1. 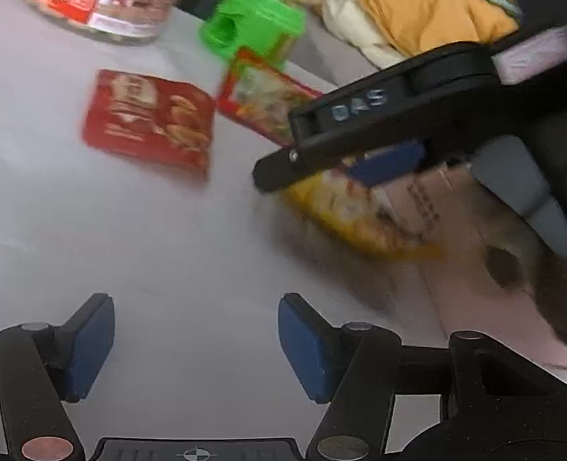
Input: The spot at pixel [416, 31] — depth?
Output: 100.9 centimetres.
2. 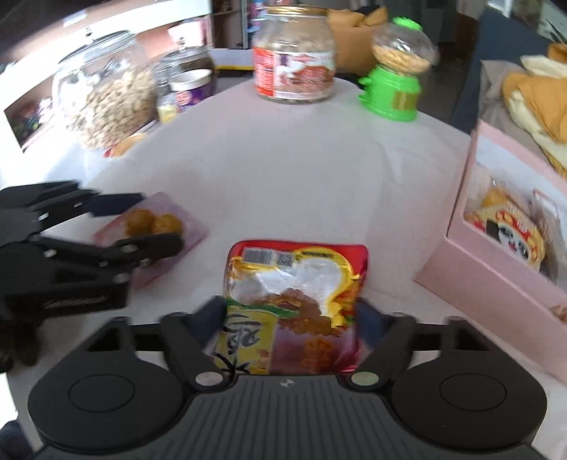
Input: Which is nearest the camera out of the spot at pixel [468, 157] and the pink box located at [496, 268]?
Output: The pink box located at [496, 268].
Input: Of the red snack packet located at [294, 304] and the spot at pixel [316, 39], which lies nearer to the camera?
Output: The red snack packet located at [294, 304].
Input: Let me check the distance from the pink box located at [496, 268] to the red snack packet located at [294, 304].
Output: 11.7 centimetres.
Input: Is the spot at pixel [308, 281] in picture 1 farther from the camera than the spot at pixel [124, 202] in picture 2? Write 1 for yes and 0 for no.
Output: 1
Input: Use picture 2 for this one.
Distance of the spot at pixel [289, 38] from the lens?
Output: 26.8 centimetres.
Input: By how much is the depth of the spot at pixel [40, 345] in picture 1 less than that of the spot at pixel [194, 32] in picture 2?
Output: 145.4 centimetres.
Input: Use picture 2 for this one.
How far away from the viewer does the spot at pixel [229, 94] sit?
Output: 35.9 centimetres.
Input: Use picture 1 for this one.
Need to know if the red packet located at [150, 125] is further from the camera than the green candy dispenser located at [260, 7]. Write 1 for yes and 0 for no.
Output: 0
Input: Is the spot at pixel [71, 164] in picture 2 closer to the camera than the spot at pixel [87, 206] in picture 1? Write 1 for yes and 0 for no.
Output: 0
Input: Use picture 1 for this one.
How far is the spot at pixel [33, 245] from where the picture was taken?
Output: 16.6 centimetres.
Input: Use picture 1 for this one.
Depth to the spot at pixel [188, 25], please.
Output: 41.1 centimetres.
